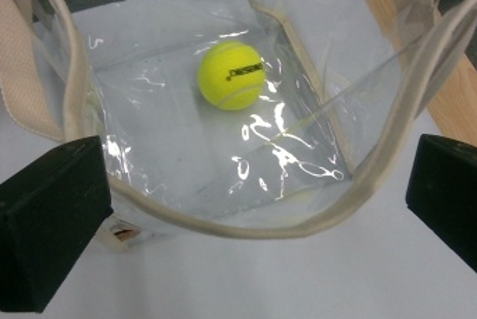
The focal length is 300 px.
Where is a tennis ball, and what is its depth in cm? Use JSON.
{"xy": [231, 73], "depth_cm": 28.4}
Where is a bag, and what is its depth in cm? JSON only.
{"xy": [262, 172], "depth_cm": 30.9}
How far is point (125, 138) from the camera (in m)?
0.318
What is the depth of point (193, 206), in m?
0.299
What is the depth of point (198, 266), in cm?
28.4
